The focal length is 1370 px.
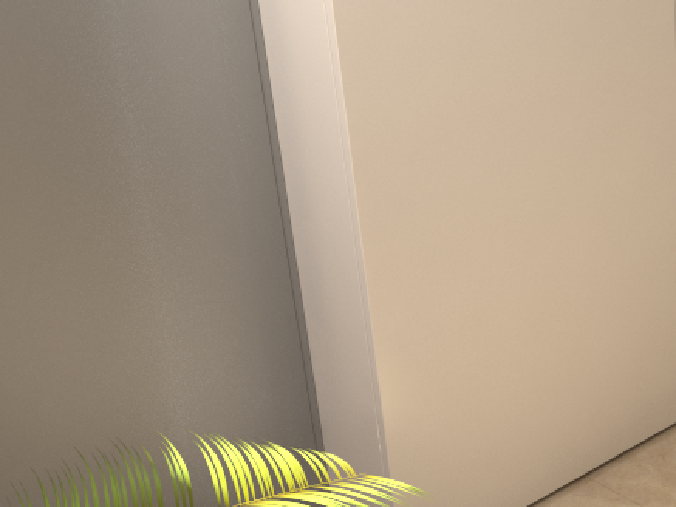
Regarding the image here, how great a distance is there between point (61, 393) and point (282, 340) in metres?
0.47

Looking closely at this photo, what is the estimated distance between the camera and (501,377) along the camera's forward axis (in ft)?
8.67

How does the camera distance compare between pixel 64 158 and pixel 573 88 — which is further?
pixel 573 88

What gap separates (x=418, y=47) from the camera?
2318 millimetres

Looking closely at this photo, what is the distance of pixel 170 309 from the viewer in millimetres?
2380

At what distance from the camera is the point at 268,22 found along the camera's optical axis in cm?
238

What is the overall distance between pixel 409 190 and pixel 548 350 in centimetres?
52

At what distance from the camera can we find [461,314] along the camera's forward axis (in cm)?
254

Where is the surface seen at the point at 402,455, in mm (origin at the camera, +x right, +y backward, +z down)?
(121, -2544, 375)

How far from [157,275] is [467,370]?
62 centimetres

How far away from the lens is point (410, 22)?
7.53 ft

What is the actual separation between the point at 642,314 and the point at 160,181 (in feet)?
3.61

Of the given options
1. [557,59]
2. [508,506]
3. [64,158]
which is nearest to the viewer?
[64,158]

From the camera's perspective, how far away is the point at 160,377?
94.2 inches

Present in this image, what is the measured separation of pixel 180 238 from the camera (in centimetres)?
236

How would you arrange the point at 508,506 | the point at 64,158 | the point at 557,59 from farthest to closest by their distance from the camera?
the point at 508,506 > the point at 557,59 > the point at 64,158

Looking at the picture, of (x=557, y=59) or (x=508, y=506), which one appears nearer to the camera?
(x=557, y=59)

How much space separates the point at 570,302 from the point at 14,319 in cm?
109

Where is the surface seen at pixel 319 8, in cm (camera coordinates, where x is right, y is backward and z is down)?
(-3, -223, -39)

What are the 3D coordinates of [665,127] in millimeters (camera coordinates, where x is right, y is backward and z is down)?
(662, -2731, -256)

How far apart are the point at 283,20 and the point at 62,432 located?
77 centimetres

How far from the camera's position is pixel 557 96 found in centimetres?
253

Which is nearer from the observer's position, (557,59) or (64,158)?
(64,158)
